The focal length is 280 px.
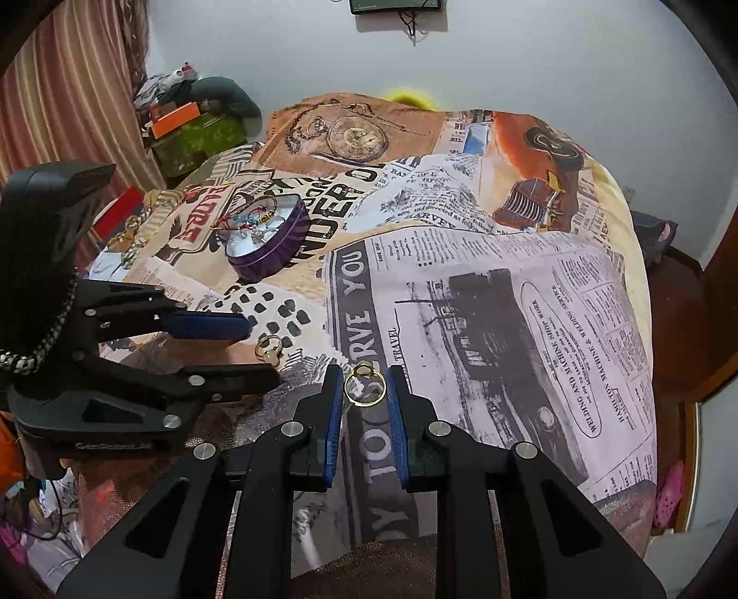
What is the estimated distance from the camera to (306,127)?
0.513 m

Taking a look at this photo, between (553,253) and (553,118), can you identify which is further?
(553,118)

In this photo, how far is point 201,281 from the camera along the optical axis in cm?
27.0

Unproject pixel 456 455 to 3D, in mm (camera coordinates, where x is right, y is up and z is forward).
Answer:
(26, -41, 65)

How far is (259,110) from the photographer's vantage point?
53.05 inches

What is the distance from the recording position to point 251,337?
0.580 feet

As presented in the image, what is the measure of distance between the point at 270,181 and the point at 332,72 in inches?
46.45

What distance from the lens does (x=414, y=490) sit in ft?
0.216

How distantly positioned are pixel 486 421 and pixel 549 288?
13.7 cm

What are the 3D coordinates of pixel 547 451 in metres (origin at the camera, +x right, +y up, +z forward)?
(0.105, -0.082, 0.118)

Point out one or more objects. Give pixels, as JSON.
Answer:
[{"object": "pale wall", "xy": [507, 69]}]

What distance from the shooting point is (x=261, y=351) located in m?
0.168

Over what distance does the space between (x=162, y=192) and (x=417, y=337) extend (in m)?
1.098

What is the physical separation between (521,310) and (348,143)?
48.5 cm

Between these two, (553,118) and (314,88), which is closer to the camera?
(553,118)

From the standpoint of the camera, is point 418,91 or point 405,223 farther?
point 418,91

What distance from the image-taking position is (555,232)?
255mm

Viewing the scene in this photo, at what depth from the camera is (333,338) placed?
171 millimetres
